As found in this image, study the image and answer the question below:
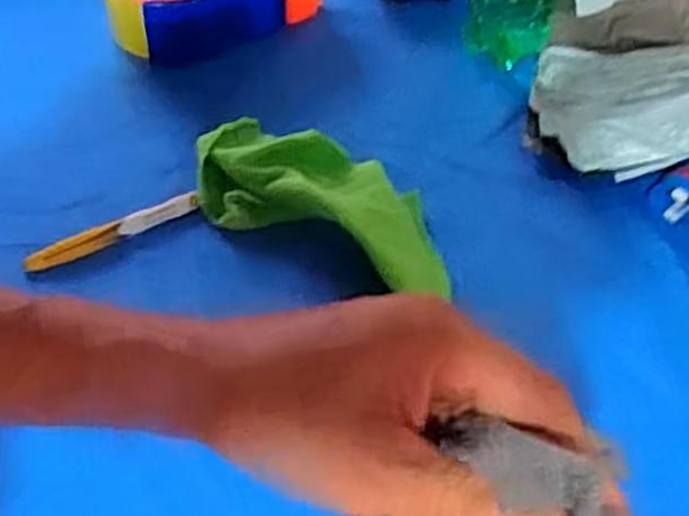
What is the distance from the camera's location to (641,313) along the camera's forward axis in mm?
498

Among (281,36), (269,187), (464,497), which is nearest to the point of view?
(464,497)

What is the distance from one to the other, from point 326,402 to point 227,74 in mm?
368

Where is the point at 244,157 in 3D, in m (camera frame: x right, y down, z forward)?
(-0.063, -0.063, 0.484)

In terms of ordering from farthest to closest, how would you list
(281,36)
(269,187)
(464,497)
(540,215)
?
(281,36), (540,215), (269,187), (464,497)

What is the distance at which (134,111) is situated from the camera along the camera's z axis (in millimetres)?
539

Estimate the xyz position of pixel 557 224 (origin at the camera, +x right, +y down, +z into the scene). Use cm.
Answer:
(13.2, -2.3, 52.8)

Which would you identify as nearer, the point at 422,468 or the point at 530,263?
the point at 422,468

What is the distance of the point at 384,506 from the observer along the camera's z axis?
249 millimetres

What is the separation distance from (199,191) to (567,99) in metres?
0.26

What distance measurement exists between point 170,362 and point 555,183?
0.35 m

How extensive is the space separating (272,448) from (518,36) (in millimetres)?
416

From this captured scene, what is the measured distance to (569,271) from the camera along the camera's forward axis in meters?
0.51

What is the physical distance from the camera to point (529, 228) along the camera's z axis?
1.731ft

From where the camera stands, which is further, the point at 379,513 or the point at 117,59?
the point at 117,59

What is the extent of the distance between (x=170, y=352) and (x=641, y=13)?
1.443 ft

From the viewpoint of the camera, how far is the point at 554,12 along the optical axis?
22.07 inches

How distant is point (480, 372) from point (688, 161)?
323 millimetres

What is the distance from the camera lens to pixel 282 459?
253 millimetres

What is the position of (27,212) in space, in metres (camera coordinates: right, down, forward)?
(-0.205, -0.029, 0.480)

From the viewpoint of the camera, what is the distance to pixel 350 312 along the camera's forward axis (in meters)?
0.26

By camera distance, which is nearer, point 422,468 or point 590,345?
point 422,468

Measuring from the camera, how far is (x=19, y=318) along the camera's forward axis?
27.5cm
